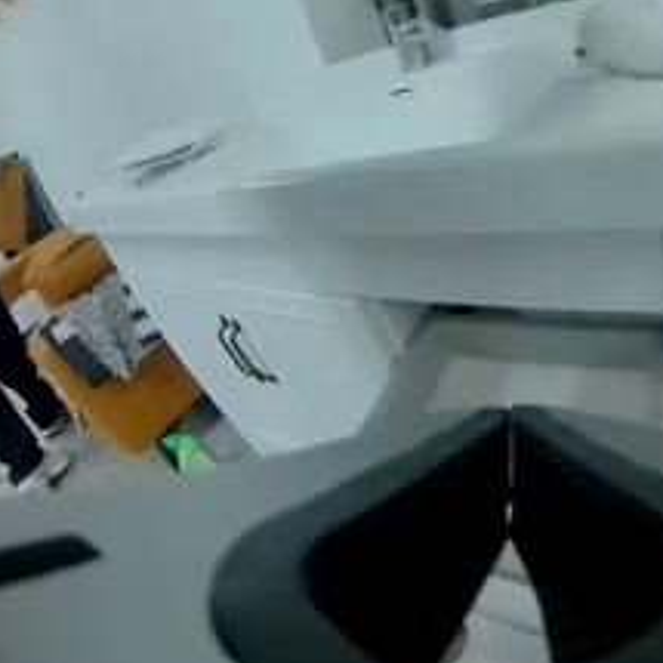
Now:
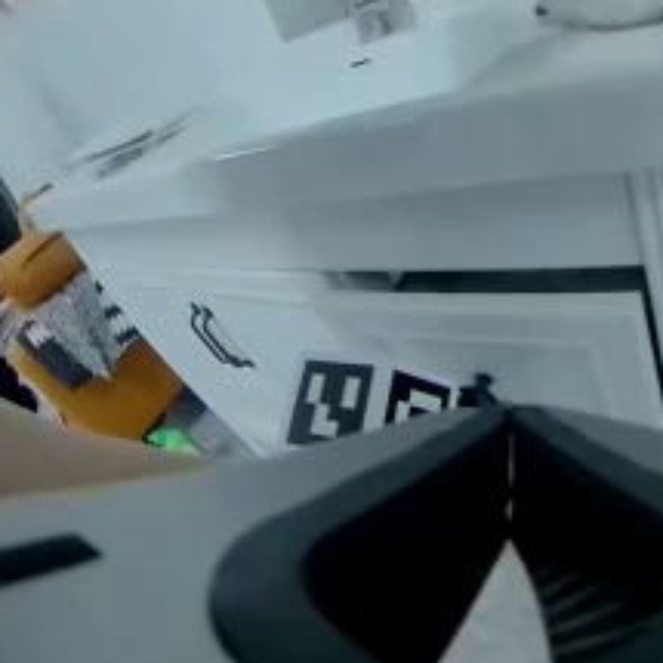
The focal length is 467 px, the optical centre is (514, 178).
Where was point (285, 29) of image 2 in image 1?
[326, 51]
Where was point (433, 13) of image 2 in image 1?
[474, 47]
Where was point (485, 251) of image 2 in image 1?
[520, 290]
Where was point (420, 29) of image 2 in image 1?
[462, 62]
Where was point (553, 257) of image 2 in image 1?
[586, 300]
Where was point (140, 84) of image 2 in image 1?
[180, 95]
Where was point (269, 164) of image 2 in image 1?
[317, 195]
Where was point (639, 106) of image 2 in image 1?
out of view
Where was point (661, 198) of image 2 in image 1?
out of view
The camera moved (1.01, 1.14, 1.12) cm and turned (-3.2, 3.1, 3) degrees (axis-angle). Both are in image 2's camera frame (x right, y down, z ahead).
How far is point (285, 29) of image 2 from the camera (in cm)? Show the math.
Match in image 1: (326, 51)
Lens distortion: too large to triangulate
Depth by eye ≈ 85.5 cm
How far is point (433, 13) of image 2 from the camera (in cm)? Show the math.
Match in image 1: (474, 47)
Lens distortion: small
Corrected for the turn = (474, 47) rotated by (3.2, -3.1, -3) degrees = (440, 20)
Disparity in x = 440 - 433 = 7 px, too small to triangulate
Depth by eye ≈ 70.0 cm
